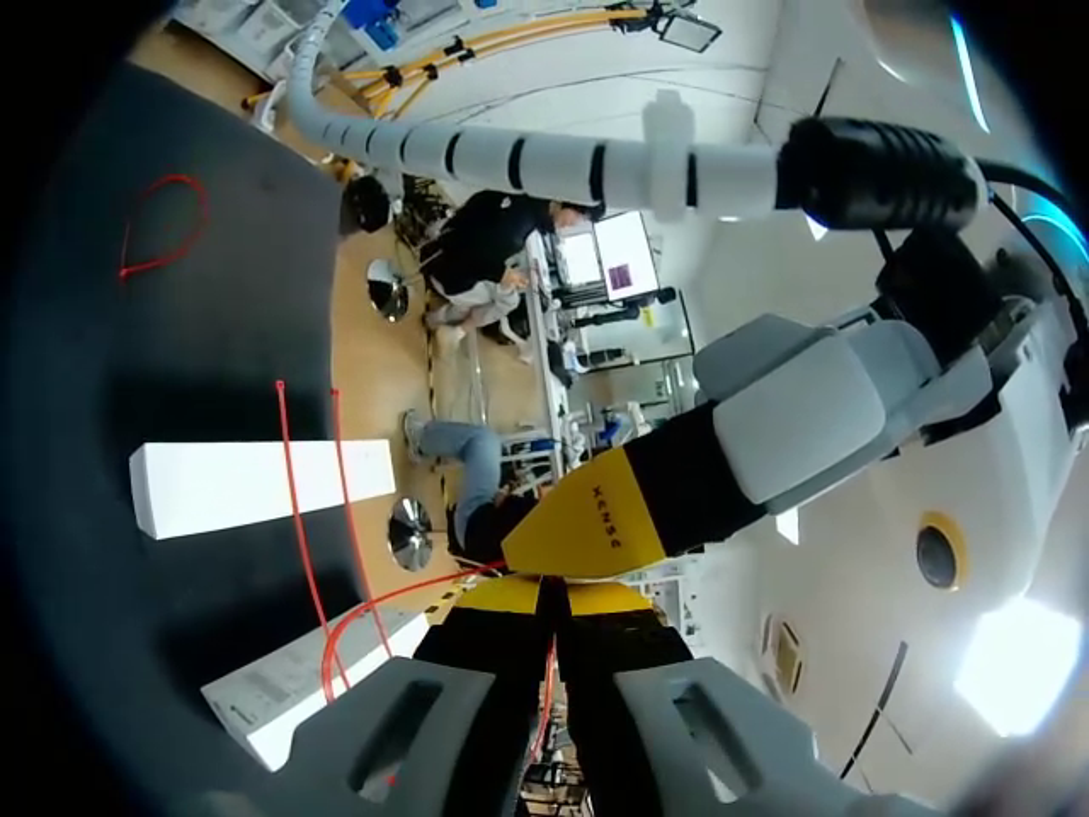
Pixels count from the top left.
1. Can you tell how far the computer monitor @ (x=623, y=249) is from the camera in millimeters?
2168 mm
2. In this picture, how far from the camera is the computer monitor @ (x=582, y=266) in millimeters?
2272 mm
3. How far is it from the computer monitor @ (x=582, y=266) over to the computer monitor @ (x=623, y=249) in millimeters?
302 mm
